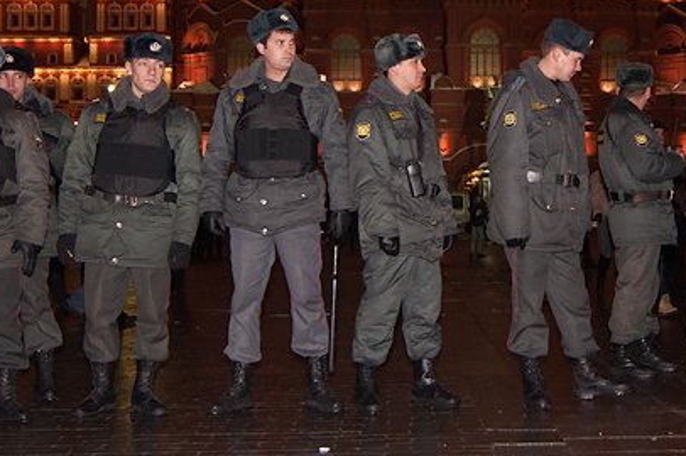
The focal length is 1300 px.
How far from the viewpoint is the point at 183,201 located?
8.06 m

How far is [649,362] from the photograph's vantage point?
372 inches

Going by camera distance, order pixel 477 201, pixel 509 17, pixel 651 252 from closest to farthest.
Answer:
1. pixel 651 252
2. pixel 477 201
3. pixel 509 17

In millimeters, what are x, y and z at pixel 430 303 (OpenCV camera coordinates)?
(535, 460, 8046)

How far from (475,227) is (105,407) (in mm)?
16321

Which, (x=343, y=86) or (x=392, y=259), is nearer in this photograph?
(x=392, y=259)

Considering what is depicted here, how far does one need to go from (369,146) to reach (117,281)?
1.71m

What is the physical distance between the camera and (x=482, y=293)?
16.0 m

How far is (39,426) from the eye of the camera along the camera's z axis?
25.4 feet

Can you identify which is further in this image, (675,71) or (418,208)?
(675,71)

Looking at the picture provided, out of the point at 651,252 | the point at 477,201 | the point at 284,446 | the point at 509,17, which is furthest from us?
the point at 509,17

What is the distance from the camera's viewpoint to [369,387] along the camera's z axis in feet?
26.2

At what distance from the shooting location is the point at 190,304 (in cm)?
1505

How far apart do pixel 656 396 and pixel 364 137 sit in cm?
249

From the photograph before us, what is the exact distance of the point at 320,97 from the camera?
8.18 metres

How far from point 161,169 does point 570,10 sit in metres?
60.4

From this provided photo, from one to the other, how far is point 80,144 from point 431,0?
6000cm

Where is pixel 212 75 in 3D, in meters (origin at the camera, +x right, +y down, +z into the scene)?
(-6.48, -7.63, 65.65)

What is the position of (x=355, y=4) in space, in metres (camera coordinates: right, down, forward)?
(0.61, -11.41, 66.23)

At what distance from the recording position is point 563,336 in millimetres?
8273

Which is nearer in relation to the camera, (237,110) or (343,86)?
(237,110)

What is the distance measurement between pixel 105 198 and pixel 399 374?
257 centimetres

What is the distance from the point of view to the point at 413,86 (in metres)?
8.32
